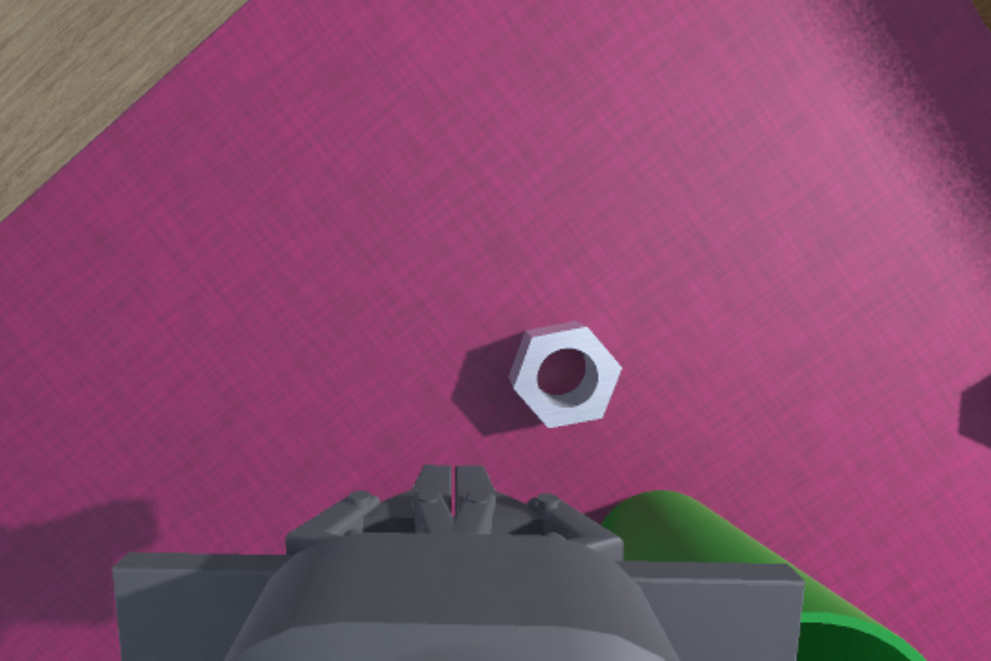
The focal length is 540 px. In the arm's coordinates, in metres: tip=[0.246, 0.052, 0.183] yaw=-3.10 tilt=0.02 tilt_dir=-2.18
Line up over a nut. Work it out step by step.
Nut: at (577, 399)
Spot straight below the gripper: (451, 399)
Offset right in the picture ≈ 0.052 m
Offset up in the picture ≈ 0.005 m
Picture right, in the arm's axes = (cos(yaw), sin(yaw)) = (cos(-3.10), sin(-3.10)) = (-0.999, -0.042)
Picture up, in the arm's axes = (-sin(yaw), cos(yaw)) = (0.042, -0.999)
Move = offset right × picture right + offset up × picture up = 0.052 × (-0.999, -0.042) + 0.005 × (0.042, -0.999) = (-0.052, -0.007) m
Goal = tip + move = (0.246, 0.052) + (-0.052, -0.007) = (0.194, 0.045) m
Length of the move = √((-0.052)² + (-0.007)²) = 0.052 m
Lined up already (within 0.02 m)? 0.052 ≥ 0.02, so no
